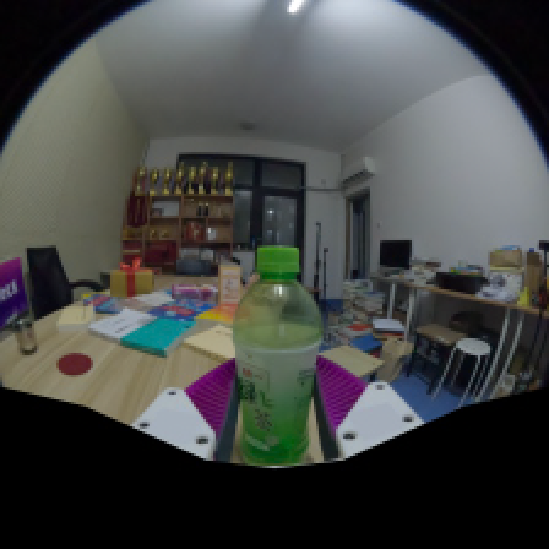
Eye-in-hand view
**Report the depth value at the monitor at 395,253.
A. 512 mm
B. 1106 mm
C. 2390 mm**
C

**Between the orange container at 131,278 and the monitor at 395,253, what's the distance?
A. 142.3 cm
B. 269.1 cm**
B

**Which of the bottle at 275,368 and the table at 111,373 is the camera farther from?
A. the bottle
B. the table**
B

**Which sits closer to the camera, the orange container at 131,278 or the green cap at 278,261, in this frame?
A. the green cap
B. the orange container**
A

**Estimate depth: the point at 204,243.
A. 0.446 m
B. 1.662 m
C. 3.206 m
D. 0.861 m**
C

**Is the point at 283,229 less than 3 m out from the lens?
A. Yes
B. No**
B

